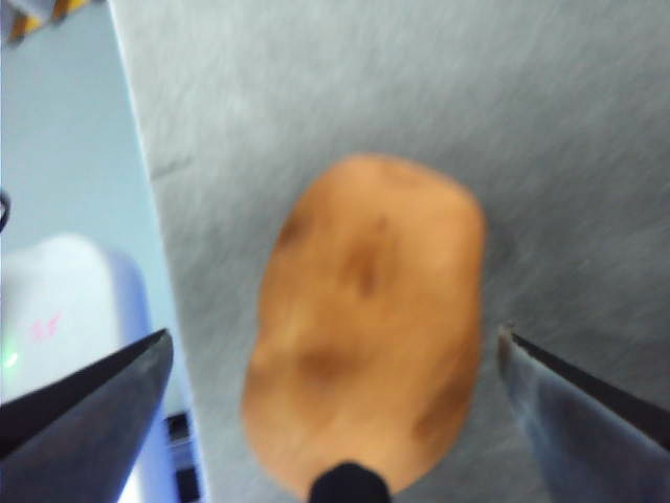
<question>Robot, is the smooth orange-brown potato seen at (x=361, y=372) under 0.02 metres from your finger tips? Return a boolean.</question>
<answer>false</answer>
